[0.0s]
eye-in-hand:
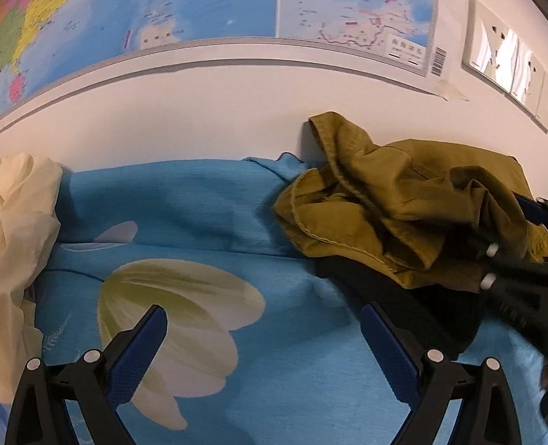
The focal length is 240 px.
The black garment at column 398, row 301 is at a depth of 14.9 cm.
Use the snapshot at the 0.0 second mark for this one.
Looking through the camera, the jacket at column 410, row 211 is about 14.5 cm away.
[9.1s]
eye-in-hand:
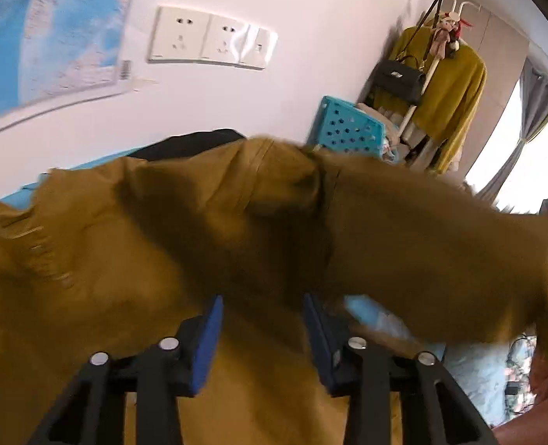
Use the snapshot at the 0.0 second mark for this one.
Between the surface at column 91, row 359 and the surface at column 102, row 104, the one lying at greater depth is the surface at column 102, row 104.
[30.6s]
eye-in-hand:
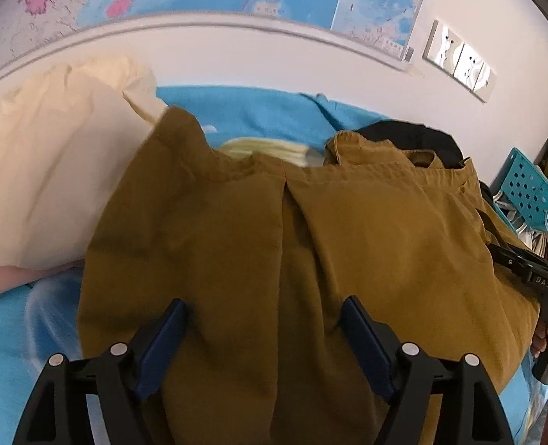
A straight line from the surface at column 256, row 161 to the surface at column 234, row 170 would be 1.8 cm long.
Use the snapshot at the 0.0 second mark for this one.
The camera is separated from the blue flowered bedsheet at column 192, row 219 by 21.9 cm.
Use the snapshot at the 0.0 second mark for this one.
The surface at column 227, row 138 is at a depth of 21.5 cm.
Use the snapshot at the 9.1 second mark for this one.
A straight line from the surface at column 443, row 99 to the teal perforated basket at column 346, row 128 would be 49.2 cm long.
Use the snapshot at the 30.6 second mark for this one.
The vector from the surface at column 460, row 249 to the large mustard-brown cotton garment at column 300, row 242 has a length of 15.3 cm.
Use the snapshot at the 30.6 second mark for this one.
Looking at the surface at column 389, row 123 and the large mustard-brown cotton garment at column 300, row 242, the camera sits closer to the large mustard-brown cotton garment at column 300, row 242.
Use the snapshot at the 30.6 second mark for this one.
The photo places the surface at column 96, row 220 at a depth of 11.4 cm.
